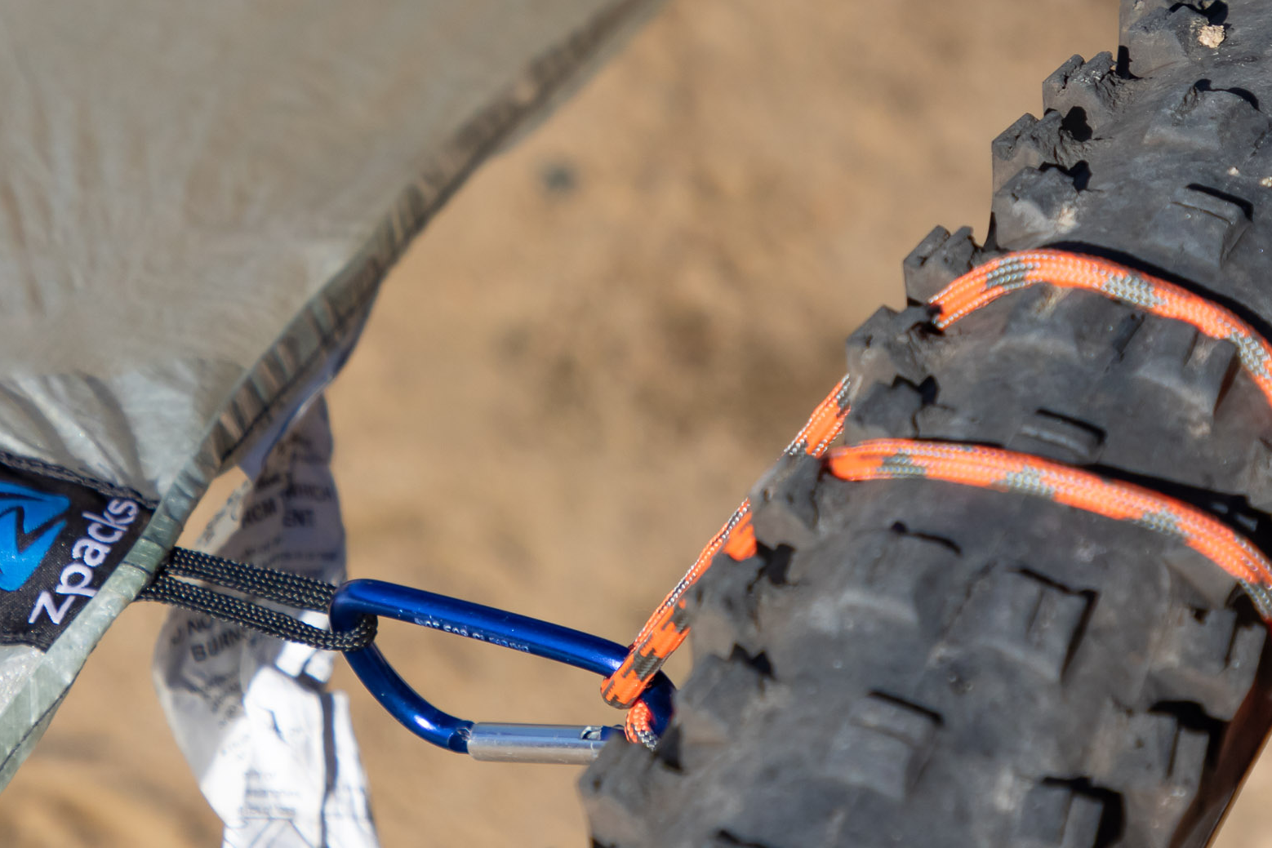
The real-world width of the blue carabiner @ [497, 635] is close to 26 millimeters.
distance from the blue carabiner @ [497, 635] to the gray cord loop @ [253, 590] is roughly 44 millimeters
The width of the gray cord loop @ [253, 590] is 10 millimeters.
